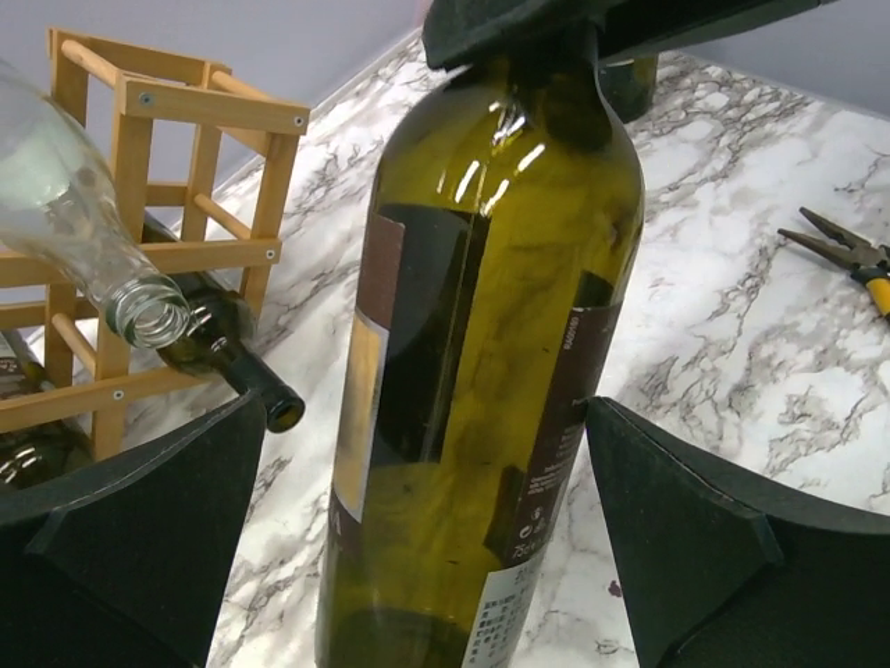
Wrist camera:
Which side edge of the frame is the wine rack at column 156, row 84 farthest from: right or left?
right
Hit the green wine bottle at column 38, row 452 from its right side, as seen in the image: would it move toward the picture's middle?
no
